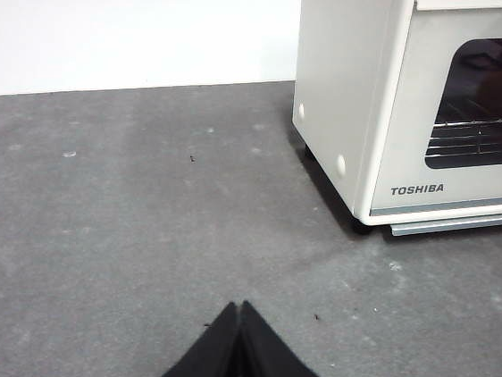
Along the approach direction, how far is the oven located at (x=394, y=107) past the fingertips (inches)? Around 6.7 in
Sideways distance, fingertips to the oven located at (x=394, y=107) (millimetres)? Right: 100 mm
